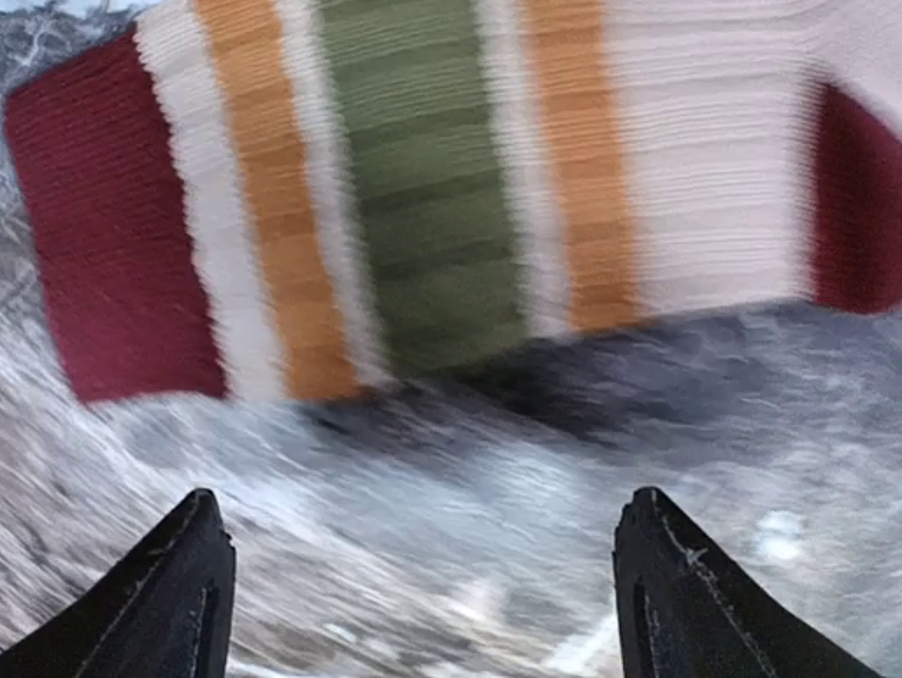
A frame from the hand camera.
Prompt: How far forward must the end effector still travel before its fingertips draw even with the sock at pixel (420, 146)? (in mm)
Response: around 45 millimeters

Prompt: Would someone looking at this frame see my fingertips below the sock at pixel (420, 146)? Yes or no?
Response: yes

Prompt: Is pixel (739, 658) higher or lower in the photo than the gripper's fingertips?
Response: lower

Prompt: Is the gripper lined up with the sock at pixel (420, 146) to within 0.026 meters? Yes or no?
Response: no

